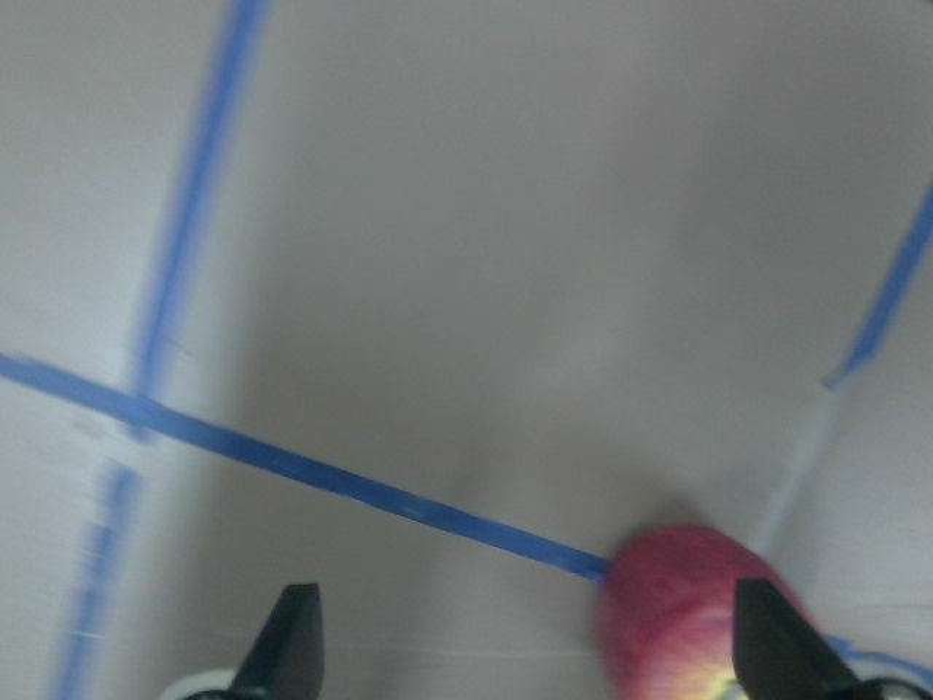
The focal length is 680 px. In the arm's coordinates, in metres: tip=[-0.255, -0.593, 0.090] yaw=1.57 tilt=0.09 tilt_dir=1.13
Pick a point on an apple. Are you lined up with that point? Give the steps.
Apple: at (700, 620)
Going straight down, the gripper lands at: (483, 464)
Gap right in the image ≈ 0.068 m
Gap up in the image ≈ -0.044 m
Image right, in the arm's axes = (cos(yaw), sin(yaw)) = (cos(1.57), sin(1.57)) = (0.001, 1.000)
Image up, in the arm's axes = (-sin(yaw), cos(yaw)) = (-1.000, 0.001)
Move = gap right × image right + gap up × image up = 0.068 × (0.001, 1.000) + (-0.044) × (-1.000, 0.001) = (0.044, 0.068) m
Target = tip + move = (-0.255, -0.593) + (0.044, 0.068) = (-0.211, -0.525) m
Distance to move = √(0.044² + 0.068²) = 0.081 m
Lined up (within 0.02 m)? 0.081 ≥ 0.02, so no
